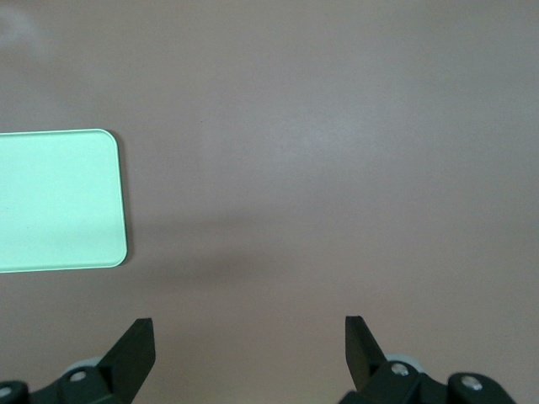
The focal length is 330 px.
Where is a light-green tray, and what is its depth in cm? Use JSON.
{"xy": [62, 222], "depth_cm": 62.5}
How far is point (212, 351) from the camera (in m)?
0.66
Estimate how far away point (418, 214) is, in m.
0.64
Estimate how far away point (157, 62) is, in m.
0.60
